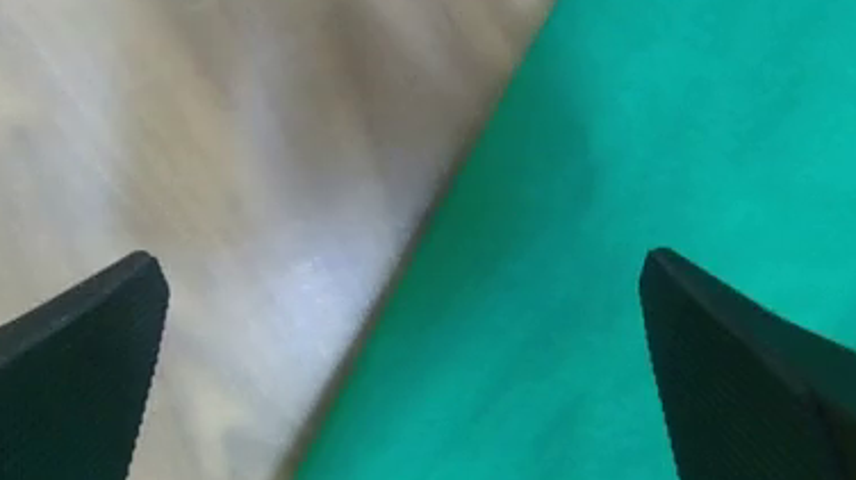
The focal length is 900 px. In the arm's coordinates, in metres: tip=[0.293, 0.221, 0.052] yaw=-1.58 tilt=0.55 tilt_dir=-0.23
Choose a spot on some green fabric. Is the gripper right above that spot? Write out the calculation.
Green fabric: pixel (843, 58)
Spot straight below the gripper: (383, 200)
Offset right in the image ≈ 0.087 m
Offset up in the image ≈ 0.027 m
Image right, in the arm's axes = (cos(yaw), sin(yaw)) = (cos(-1.58), sin(-1.58)) = (-0.009, -1.000)
Image up, in the arm's axes = (-sin(yaw), cos(yaw)) = (1.000, -0.009)
Move = offset right × image right + offset up × image up = 0.087 × (-0.009, -1.000) + 0.027 × (1.000, -0.009) = (0.026, -0.087) m
New position = tip + move = (0.293, 0.221) + (0.026, -0.087) = (0.319, 0.134) m
Length of the move = √(0.026² + (-0.087)²) = 0.091 m
Lined up (within 0.02 m)? 0.091 ≥ 0.02, so no
